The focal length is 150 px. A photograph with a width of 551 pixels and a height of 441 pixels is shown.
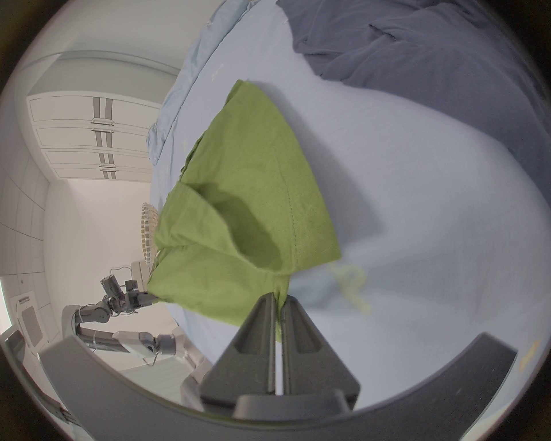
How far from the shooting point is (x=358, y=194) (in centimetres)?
8.5

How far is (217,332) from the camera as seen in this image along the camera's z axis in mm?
215

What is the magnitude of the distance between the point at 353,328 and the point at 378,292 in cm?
3.3

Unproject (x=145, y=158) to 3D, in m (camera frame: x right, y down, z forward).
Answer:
(-1.546, -0.747, 1.349)

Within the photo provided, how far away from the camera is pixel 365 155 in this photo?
0.080 meters

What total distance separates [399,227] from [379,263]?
2.4cm

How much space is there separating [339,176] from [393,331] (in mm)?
110

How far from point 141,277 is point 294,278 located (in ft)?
11.090

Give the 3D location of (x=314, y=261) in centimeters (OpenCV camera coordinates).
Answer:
(2.6, 2.8, 9.6)

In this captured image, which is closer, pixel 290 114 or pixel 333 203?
pixel 333 203

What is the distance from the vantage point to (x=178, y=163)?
361 mm

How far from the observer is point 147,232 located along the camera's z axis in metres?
0.454

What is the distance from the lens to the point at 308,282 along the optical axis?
10.8cm

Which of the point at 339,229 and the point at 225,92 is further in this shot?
the point at 225,92

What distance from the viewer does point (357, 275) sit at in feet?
0.278

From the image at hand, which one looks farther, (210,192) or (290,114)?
(210,192)

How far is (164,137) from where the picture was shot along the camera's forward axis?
0.609 metres

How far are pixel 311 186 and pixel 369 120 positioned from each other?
0.197 feet

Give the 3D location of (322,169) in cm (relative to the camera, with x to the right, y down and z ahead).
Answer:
(3.3, -3.6, 10.0)

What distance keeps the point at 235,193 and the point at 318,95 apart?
116 mm

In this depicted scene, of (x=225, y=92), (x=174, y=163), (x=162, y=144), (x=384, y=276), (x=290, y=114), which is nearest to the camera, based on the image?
(x=384, y=276)

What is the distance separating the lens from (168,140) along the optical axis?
0.546m

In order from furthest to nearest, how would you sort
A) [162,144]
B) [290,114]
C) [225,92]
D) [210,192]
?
[162,144] > [225,92] > [210,192] > [290,114]
